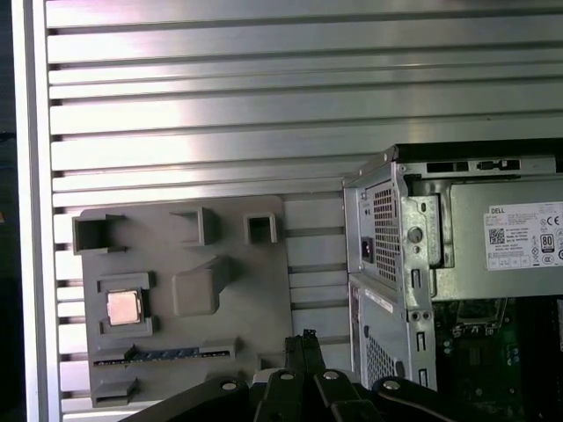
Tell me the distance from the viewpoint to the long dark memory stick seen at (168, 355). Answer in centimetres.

around 35.5 centimetres

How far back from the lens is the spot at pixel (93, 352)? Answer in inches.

around 14.4 inches

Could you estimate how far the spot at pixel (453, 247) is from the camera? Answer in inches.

around 8.4 inches

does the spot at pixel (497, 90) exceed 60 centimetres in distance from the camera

no

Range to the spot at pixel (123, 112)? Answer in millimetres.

around 383 millimetres

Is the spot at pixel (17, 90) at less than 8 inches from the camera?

no

